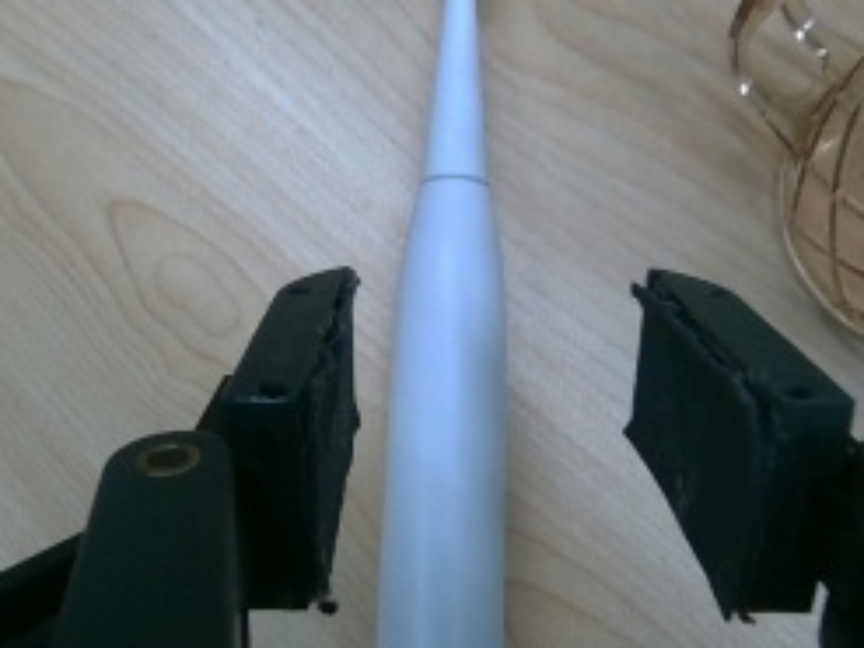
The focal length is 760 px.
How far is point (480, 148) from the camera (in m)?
0.18
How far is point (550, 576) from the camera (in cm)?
16.4
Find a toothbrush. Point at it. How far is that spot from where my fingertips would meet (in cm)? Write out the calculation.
Where the fingertips would meet: pixel (492, 324), depth ≈ 11.2 cm
Toothbrush: pixel (442, 611), depth ≈ 14.5 cm
Ahead = object depth − fingertip depth = 14.5 − 11.2 = 3.3 cm
Right of the fingertips ≈ -0.7 cm
Down from the fingertips ≈ 5.7 cm
Distance = √(ahead² + right² + down²) = √(3.3² + (-0.7)² + 5.7²) = 6.6 cm
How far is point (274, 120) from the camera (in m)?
0.19
